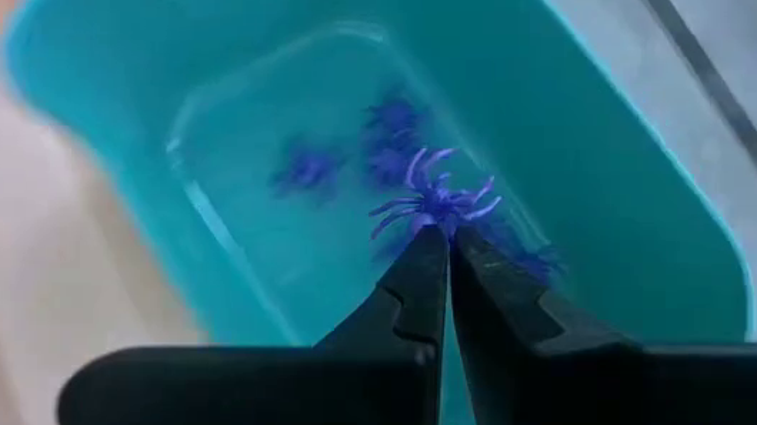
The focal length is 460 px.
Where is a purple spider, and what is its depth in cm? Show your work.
Position in the image: (314, 161)
Endpoints: (286, 165), (335, 179)
Apparent size = √((335 − 286)² + (179 − 165)²) = 51 px
Physical size ≈ 2.2 cm
Distance = focal length × physical size / apparent size = 460 × 2.2 / 51 = 19.8 cm
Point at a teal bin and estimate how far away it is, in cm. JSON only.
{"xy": [180, 77], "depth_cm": 18.0}
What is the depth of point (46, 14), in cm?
12.4
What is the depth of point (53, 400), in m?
0.163
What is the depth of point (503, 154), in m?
0.204
